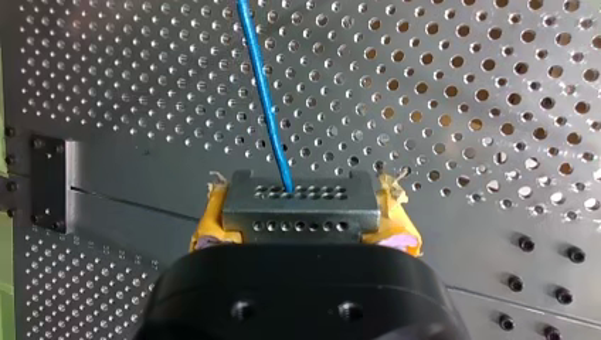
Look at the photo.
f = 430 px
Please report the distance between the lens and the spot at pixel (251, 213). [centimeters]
12 centimeters
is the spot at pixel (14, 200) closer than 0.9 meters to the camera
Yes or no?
Yes
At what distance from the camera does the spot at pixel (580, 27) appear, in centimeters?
27 centimeters
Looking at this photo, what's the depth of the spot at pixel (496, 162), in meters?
0.30 meters
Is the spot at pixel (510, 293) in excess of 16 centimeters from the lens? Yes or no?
Yes
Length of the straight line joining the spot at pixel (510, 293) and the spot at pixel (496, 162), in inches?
4 inches
